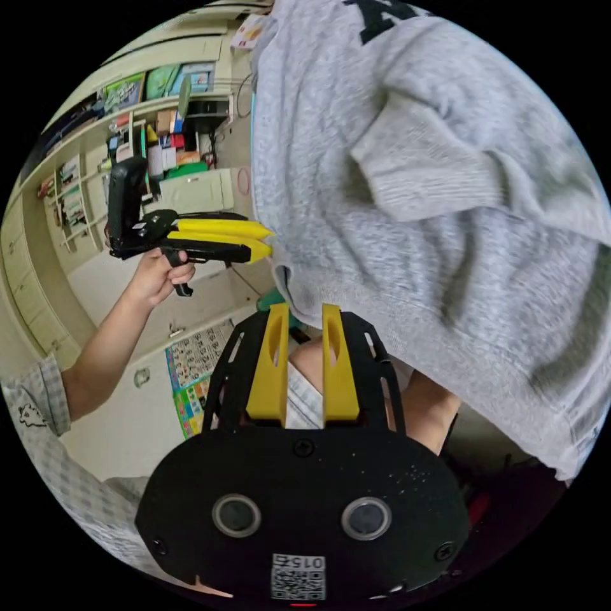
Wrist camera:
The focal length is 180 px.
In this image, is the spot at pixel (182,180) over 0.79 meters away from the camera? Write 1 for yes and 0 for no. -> 1
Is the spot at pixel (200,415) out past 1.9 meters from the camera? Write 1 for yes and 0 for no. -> 0
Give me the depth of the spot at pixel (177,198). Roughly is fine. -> 1.12 meters
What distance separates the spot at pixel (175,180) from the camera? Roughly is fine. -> 1.01 meters
